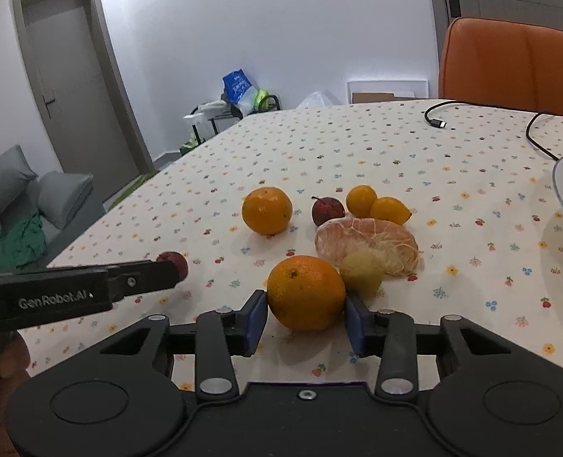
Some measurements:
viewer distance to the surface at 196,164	0.4m
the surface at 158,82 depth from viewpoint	2.2m
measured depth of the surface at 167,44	1.9m
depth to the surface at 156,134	2.6m
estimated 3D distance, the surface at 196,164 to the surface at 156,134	2.5m
